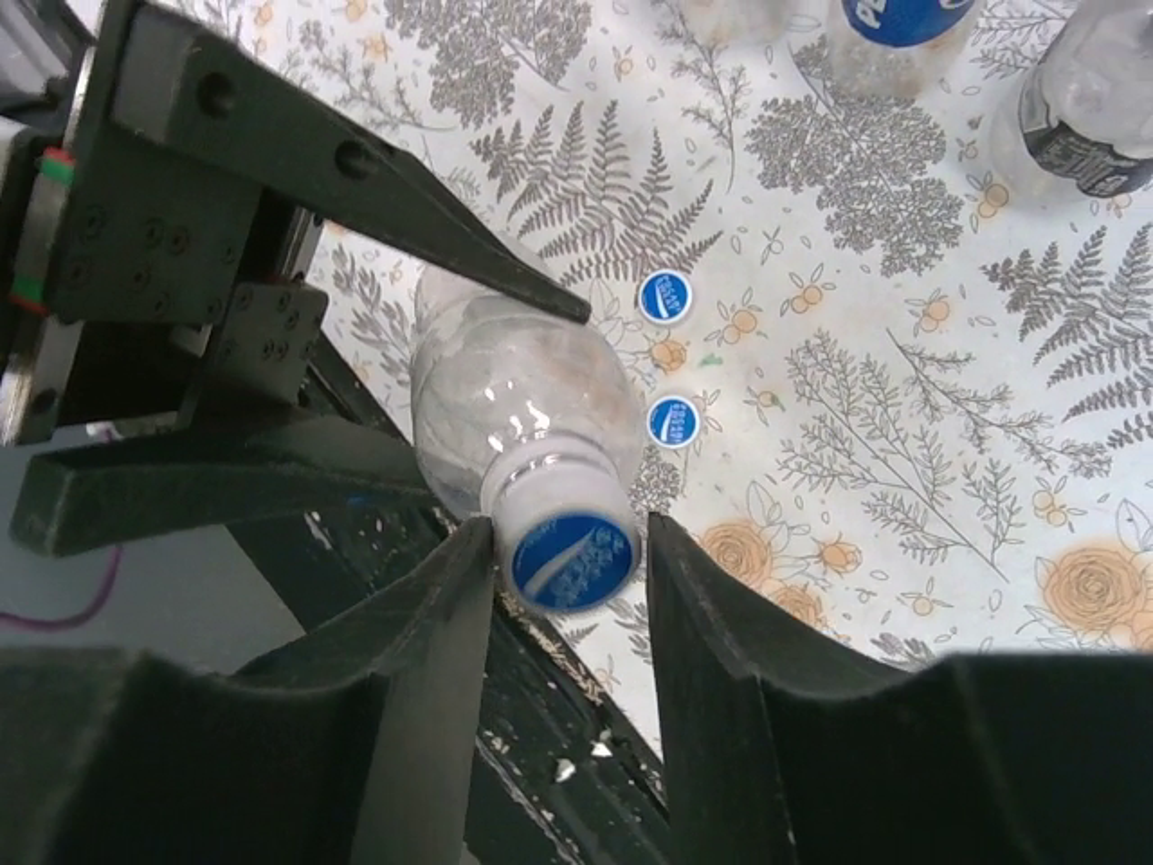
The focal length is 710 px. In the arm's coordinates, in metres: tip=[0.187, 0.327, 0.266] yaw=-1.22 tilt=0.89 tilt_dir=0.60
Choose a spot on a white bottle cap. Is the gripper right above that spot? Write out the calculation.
White bottle cap: at (553, 496)
Where the gripper would land: (570, 531)
Offset right in the image ≈ 0.001 m
Offset up in the image ≈ 0.008 m
Image right, in the arm's axes = (cos(yaw), sin(yaw)) = (cos(-1.22), sin(-1.22)) = (0.344, -0.939)
Image up, in the arm's axes = (-sin(yaw), cos(yaw)) = (0.939, 0.344)
Move = offset right × image right + offset up × image up = 0.001 × (0.344, -0.939) + 0.008 × (0.939, 0.344) = (0.008, 0.002) m
Target = tip + move = (0.187, 0.327) + (0.008, 0.002) = (0.195, 0.329) m
Distance to move = √(0.008² + 0.002²) = 0.008 m
Lined up (within 0.02 m)? 0.008 < 0.02, so yes
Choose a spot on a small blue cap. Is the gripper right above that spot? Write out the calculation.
Small blue cap: at (667, 292)
Where the gripper would land: (570, 531)
Offset right in the image ≈ -0.020 m, after correcting for the viewing angle (in raw pixels, the point is right of the landing spot)
Offset up in the image ≈ 0.094 m
Image right, in the arm's axes = (cos(yaw), sin(yaw)) = (cos(-1.22), sin(-1.22)) = (0.344, -0.939)
Image up, in the arm's axes = (-sin(yaw), cos(yaw)) = (0.939, 0.344)
Move = offset right × image right + offset up × image up = -0.020 × (0.344, -0.939) + 0.094 × (0.939, 0.344) = (0.081, 0.051) m
Target = tip + move = (0.187, 0.327) + (0.081, 0.051) = (0.268, 0.378) m
Distance to move = √(0.081² + 0.051²) = 0.096 m
Lined up (within 0.02 m)? 0.096 ≥ 0.02, so no
